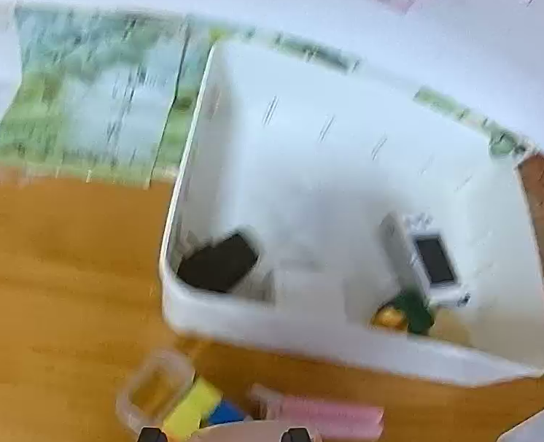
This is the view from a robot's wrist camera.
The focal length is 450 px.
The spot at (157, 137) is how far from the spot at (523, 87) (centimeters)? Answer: Just about 34.8 cm.
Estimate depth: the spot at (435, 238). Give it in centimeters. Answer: Maybe 40.6 cm.
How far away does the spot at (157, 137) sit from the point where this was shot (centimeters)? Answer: The camera is 39.7 cm from the spot at (157, 137).
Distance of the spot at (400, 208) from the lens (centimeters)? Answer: Estimated at 44.7 cm.
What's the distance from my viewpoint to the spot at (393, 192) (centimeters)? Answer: Roughly 45.5 cm.
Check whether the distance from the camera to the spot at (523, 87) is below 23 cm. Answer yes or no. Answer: No.
